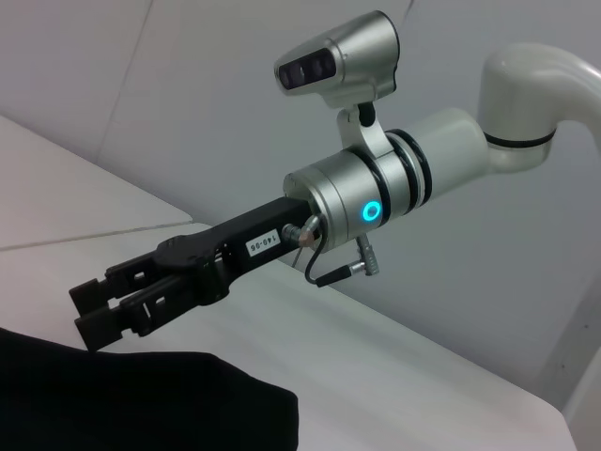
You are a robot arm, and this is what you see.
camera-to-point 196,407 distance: 40.8 cm.
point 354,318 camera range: 77.3 cm.
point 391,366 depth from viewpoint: 65.8 cm.
